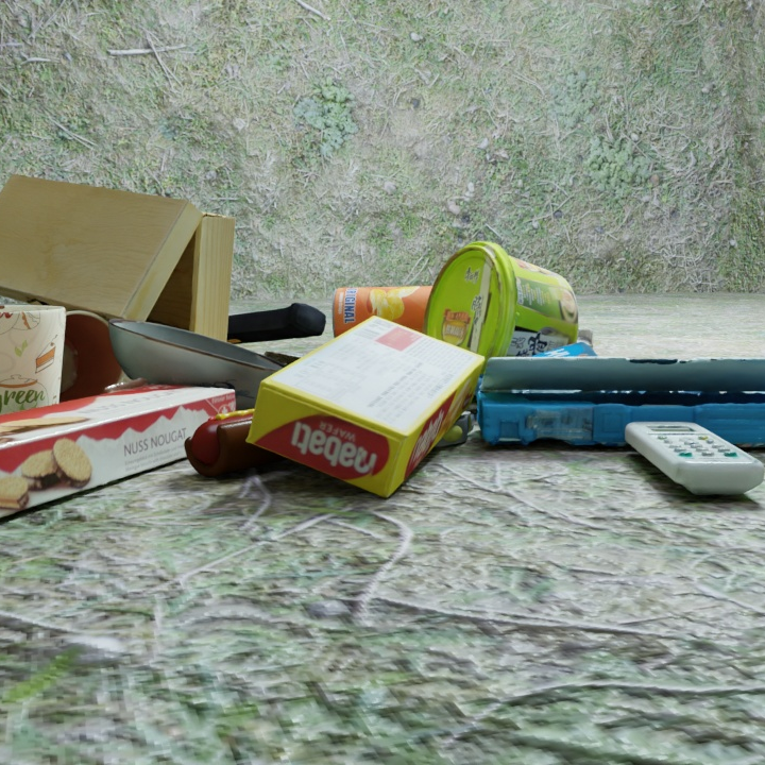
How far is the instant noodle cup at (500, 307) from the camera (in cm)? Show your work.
Edges: (427, 301), (576, 302)
True size parallel to the image plane ≈ 14.1 cm
Size in pixels = sqrt((576 - 427)^2 + (302 - 301)^2) = 149 px
Focal length ≈ 970 px
Depth = focal length * true size / size in pixels = 970 * 14.1 / 149 = 91.8 cm
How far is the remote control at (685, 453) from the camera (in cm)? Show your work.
Edges: (634, 421), (751, 490)
True size parallel to the image plane ≈ 8.2 cm
Size in pixels = sqrt((751 - 634)^2 + (490 - 421)^2) = 136 px
Depth = focal length * true size / size in pixels = 970 * 8.2 / 136 = 58.5 cm
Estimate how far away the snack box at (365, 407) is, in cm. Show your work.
Edges: (266, 378), (434, 446)
True size parallel to the image plane ≈ 11.7 cm
Size in pixels = sqrt((434 - 266)^2 + (446 - 378)^2) = 181 px
Depth = focal length * true size / size in pixels = 970 * 11.7 / 181 = 62.7 cm
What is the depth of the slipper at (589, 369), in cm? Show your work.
Edges: (485, 366), (725, 366)
True size parallel to the image plane ≈ 19.9 cm
Size in pixels = 725 - 485 = 240 px
Depth = focal length * true size / size in pixels = 970 * 19.9 / 240 = 80.4 cm
